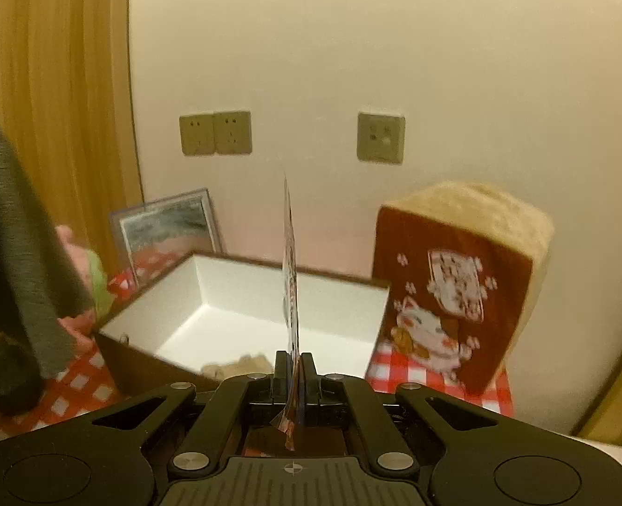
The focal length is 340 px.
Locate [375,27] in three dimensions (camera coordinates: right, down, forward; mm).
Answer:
(119, -403, 522)

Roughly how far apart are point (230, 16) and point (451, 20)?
1.376 feet

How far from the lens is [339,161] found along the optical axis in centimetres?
64.5

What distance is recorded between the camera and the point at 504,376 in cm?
45.1

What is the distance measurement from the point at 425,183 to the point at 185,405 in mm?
616

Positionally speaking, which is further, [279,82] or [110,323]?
[279,82]

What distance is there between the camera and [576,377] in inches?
26.71

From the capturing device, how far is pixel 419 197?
0.47 m

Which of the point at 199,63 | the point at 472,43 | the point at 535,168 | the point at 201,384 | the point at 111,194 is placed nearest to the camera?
the point at 201,384

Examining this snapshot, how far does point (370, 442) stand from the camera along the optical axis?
0.06 m

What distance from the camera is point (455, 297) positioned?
0.41 metres

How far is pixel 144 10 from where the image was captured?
588mm

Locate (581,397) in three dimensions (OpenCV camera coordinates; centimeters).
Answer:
(77.4, 38.6, 69.7)

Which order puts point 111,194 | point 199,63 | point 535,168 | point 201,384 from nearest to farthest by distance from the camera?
point 201,384 < point 535,168 < point 199,63 < point 111,194

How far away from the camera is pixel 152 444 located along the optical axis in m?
0.06

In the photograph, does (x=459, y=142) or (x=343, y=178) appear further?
(x=343, y=178)

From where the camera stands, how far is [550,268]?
1.986 feet

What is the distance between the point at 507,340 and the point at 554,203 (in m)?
0.36

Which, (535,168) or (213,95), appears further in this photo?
(213,95)

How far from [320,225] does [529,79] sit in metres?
0.51

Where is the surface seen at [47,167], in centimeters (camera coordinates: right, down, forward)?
(-48.4, -17.0, 49.8)

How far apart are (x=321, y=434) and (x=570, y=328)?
2.270 ft

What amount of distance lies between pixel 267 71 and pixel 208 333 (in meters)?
0.50
